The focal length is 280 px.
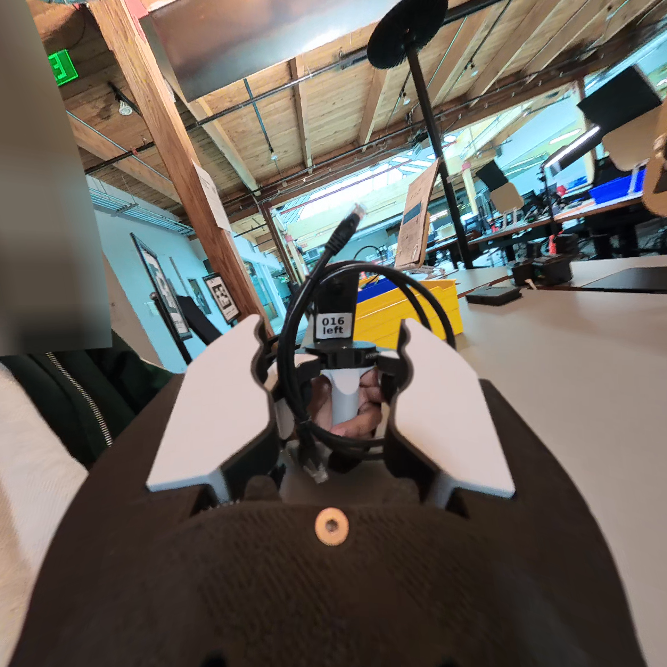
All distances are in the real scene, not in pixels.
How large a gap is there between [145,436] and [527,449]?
0.095 meters

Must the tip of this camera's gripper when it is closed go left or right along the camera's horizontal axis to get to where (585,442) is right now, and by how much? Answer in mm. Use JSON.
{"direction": "right", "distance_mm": 194}

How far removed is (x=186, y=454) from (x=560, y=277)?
2.406ft

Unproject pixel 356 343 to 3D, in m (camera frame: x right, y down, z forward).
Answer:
(0.024, 0.011, 0.291)

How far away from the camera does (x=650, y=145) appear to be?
1.373 m

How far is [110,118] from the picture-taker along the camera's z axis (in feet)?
10.359

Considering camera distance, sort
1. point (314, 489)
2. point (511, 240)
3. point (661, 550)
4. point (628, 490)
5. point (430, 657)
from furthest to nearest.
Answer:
point (511, 240)
point (314, 489)
point (628, 490)
point (661, 550)
point (430, 657)

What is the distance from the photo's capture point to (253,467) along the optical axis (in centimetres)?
7.0

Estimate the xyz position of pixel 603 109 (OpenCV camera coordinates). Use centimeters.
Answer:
(138.4, -114.7, 143.3)

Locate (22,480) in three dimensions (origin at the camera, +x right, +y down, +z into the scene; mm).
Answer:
(-247, 116, 222)

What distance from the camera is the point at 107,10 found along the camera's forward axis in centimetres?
161.8

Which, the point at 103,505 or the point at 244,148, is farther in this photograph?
the point at 244,148

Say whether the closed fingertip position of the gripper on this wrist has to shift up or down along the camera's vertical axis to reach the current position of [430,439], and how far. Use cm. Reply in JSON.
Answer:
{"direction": "down", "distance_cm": 3.4}

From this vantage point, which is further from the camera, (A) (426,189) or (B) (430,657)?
(A) (426,189)

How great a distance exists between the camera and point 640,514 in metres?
0.160

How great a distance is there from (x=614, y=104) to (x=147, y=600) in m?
2.235

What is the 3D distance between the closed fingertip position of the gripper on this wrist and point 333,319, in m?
0.155

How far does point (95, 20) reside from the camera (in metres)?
1.689

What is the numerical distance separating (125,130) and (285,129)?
2312 millimetres

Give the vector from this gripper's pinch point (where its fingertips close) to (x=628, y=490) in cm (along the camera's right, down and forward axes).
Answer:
(18.3, 10.4, 2.8)

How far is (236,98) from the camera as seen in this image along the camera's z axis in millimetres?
3567

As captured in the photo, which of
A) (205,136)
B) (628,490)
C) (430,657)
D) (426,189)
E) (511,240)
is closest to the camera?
(430,657)

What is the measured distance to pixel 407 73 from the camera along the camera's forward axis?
432.8 centimetres

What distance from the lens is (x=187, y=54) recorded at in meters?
1.864

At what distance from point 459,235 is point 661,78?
6.998 meters

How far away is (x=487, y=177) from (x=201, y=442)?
3.128 metres

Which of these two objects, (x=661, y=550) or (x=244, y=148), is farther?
(x=244, y=148)
